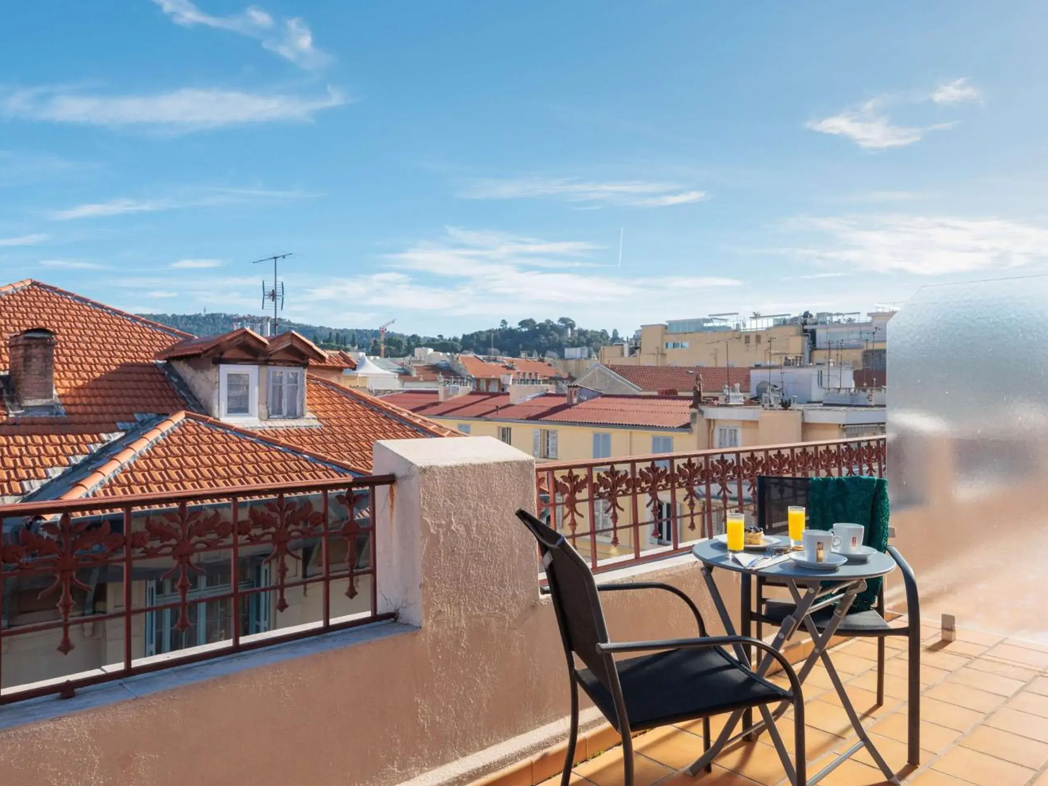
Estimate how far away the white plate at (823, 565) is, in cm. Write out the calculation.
Edges: (790, 558), (846, 561)
Physical size ≈ 20.4 cm
Apparent size = sqrt((846 - 790)^2 + (561 - 558)^2) = 56 px
Focal length ≈ 770 px
Distance from the camera = focal length * physical size / apparent size = 770 * 20.4 / 56 = 280.5 cm
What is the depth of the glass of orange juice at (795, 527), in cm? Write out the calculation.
Edges: (796, 505), (796, 545)
Physical size ≈ 16.1 cm
Apparent size = 545 - 505 = 40 px
Distance from the camera = focal length * physical size / apparent size = 770 * 16.1 / 40 = 309.9 cm
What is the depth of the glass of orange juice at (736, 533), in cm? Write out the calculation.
Edges: (735, 512), (735, 551)
Physical size ≈ 15.4 cm
Apparent size = 551 - 512 = 39 px
Distance from the camera = focal length * physical size / apparent size = 770 * 15.4 / 39 = 304.1 cm
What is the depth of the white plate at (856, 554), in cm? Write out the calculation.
Edges: (834, 552), (878, 552)
Physical size ≈ 16.8 cm
Apparent size = 878 - 834 = 44 px
Distance from the camera = focal length * physical size / apparent size = 770 * 16.8 / 44 = 294.0 cm
